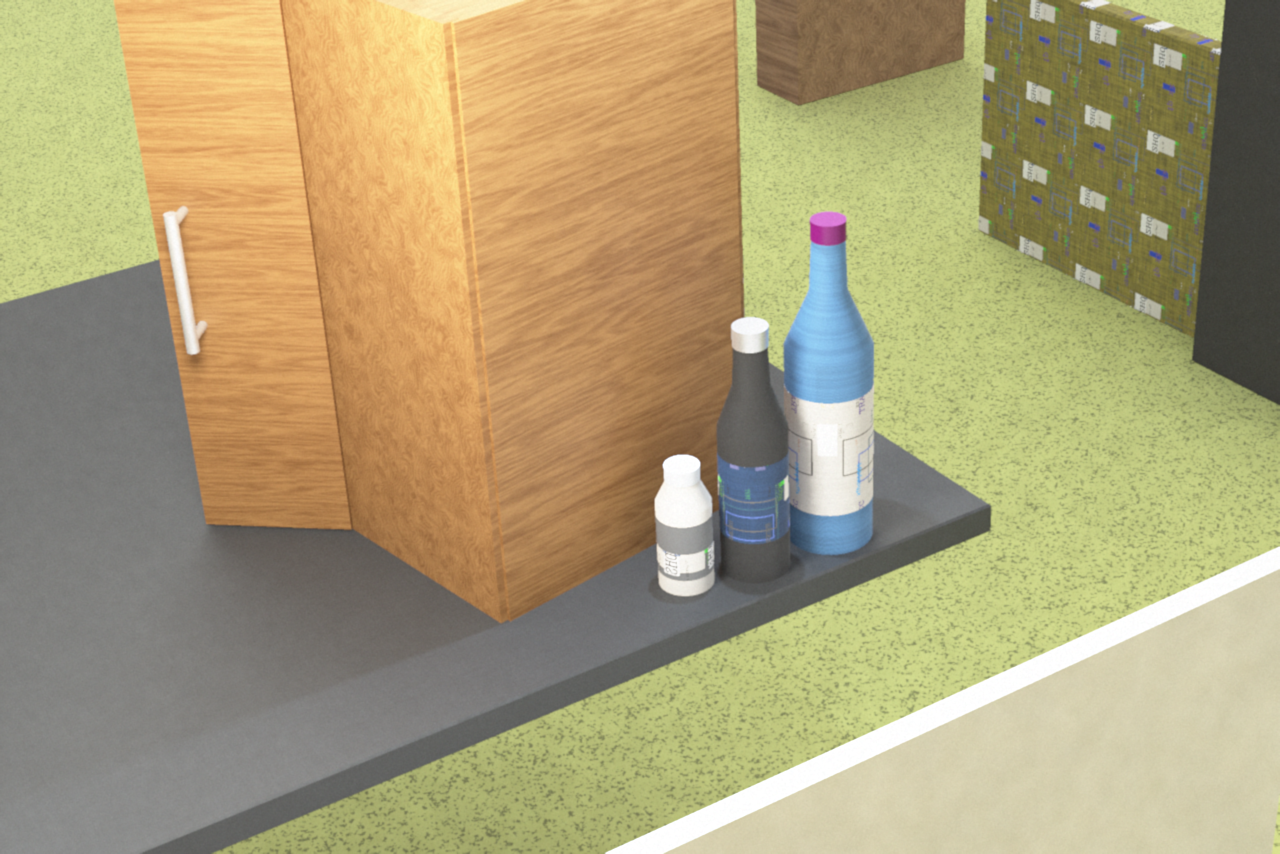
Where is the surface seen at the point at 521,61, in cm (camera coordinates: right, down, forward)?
(-8.8, -27.1, 156.4)

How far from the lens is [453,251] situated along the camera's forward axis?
5.272 feet

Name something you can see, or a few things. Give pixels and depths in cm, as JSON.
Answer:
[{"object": "bottle", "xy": [684, 529], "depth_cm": 175.3}]

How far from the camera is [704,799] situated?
2.591m

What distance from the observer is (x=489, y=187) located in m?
1.585

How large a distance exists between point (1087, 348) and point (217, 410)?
2052 mm

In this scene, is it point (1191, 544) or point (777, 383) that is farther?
point (1191, 544)

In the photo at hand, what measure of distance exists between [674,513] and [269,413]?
377 mm

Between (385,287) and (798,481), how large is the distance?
1.284 feet

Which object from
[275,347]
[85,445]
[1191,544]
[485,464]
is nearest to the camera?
[485,464]

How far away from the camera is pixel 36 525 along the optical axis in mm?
1936

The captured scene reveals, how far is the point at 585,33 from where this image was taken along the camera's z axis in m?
1.597

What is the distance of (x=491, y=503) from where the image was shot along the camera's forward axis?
1707mm

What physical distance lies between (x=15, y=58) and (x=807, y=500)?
150.95 inches

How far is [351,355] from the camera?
1788 millimetres

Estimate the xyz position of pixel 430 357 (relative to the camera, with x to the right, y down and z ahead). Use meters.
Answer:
(-0.168, -0.056, 1.691)

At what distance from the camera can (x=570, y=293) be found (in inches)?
66.19
